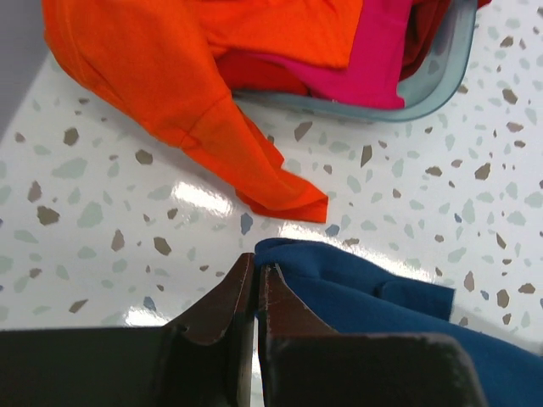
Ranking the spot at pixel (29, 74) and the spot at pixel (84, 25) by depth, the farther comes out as the spot at pixel (29, 74).
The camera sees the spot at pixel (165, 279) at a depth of 319 millimetres.
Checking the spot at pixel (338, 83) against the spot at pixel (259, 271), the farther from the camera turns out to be the spot at pixel (338, 83).
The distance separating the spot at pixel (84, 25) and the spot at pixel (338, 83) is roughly 206 millimetres.
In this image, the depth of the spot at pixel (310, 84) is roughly 284 millimetres.
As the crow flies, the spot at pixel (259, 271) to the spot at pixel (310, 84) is 211 millimetres.
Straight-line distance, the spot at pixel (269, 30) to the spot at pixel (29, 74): 252 millimetres.
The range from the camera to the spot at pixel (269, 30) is 278 millimetres.
